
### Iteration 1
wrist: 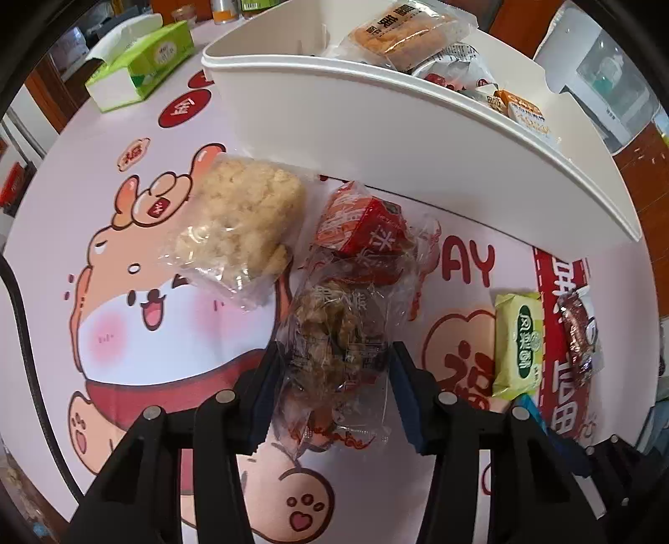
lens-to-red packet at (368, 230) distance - 12 cm.

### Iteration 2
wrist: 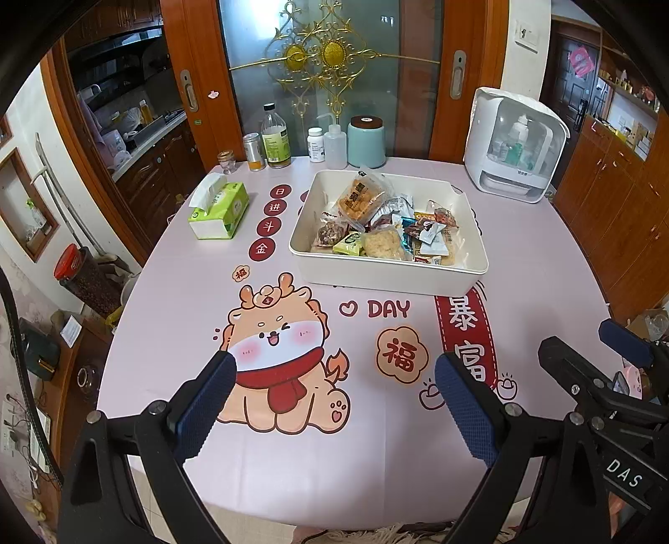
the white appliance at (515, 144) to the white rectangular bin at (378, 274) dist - 55 cm.
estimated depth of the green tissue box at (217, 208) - 50 cm.
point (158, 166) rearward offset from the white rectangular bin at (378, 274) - 84 cm.
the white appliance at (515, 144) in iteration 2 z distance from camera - 48 cm.
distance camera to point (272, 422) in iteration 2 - 32 cm.
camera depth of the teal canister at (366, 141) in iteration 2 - 60 cm.
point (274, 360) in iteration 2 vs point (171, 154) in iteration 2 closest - Point (274, 360) in iteration 2.
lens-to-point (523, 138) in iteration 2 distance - 46 cm.
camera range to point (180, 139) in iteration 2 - 140 cm.
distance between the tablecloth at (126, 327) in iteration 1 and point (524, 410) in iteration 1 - 21 cm.
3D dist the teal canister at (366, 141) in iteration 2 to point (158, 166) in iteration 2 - 141 cm.
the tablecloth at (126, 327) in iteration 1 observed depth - 12 cm.
